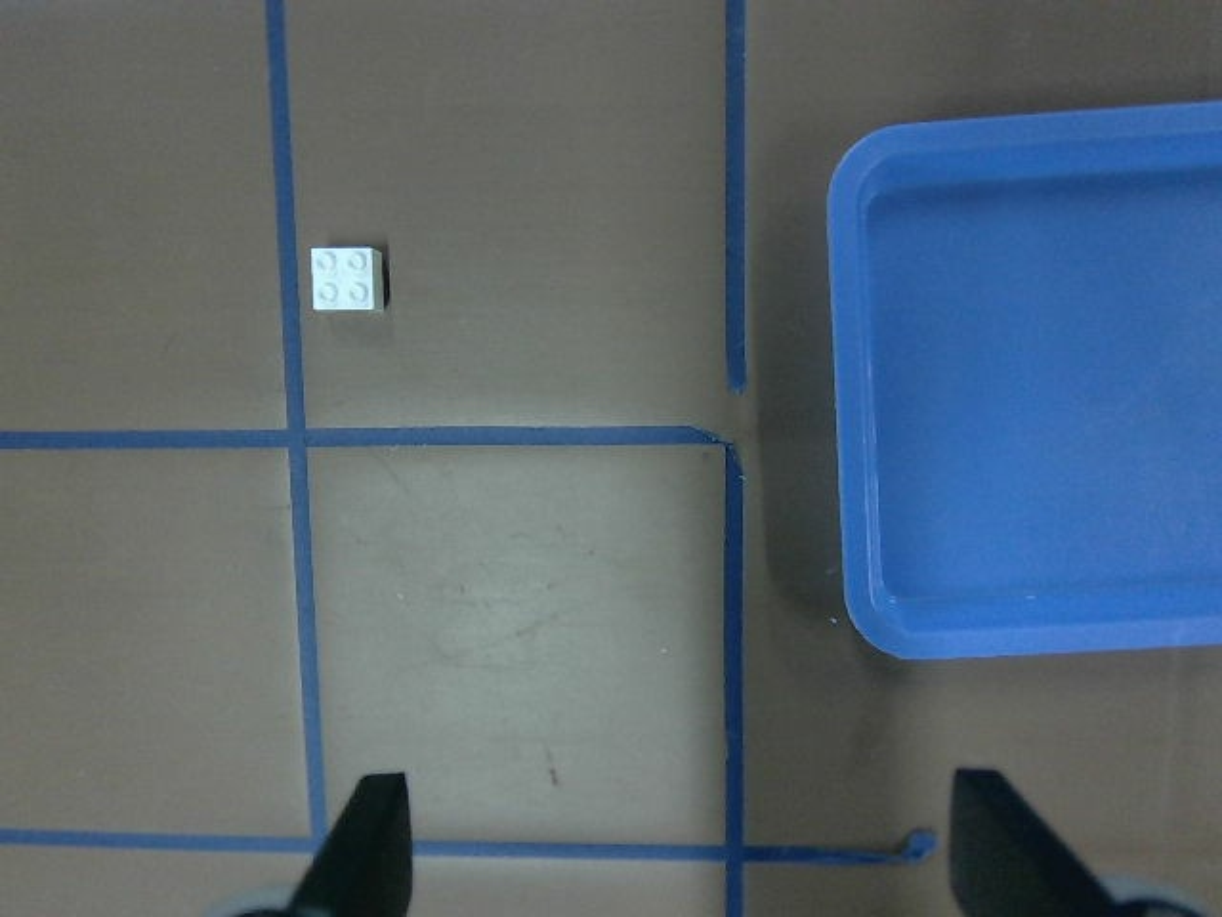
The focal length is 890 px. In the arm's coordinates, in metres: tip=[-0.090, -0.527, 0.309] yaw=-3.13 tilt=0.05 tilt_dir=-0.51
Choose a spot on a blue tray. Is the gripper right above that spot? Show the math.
Blue tray: pixel (1028, 262)
Where the gripper would land: (668, 513)
Offset right in the image ≈ 0.187 m
Offset up in the image ≈ 0.129 m
Image right, in the arm's axes = (cos(yaw), sin(yaw)) = (cos(-3.13), sin(-3.13)) = (-1.000, -0.012)
Image up, in the arm's axes = (-sin(yaw), cos(yaw)) = (0.012, -1.000)
Move = offset right × image right + offset up × image up = 0.187 × (-1.000, -0.012) + 0.129 × (0.012, -1.000) = (-0.185, -0.131) m
Goal = tip + move = (-0.090, -0.527) + (-0.185, -0.131) = (-0.275, -0.658) m
Length of the move = √((-0.185)² + (-0.131)²) = 0.227 m
Lined up (within 0.02 m)? 0.227 ≥ 0.02, so no
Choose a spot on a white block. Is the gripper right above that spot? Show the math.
White block: pixel (346, 276)
Where the gripper would land: (668, 513)
Offset right in the image ≈ -0.169 m
Offset up in the image ≈ 0.130 m
Image right, in the arm's axes = (cos(yaw), sin(yaw)) = (cos(-3.13), sin(-3.13)) = (-1.000, -0.012)
Image up, in the arm's axes = (-sin(yaw), cos(yaw)) = (0.012, -1.000)
Move = offset right × image right + offset up × image up = -0.169 × (-1.000, -0.012) + 0.130 × (0.012, -1.000) = (0.171, -0.128) m
Goal = tip + move = (-0.090, -0.527) + (0.171, -0.128) = (0.081, -0.655) m
Length of the move = √(0.171² + (-0.128)²) = 0.214 m
Lined up (within 0.02 m)? 0.214 ≥ 0.02, so no
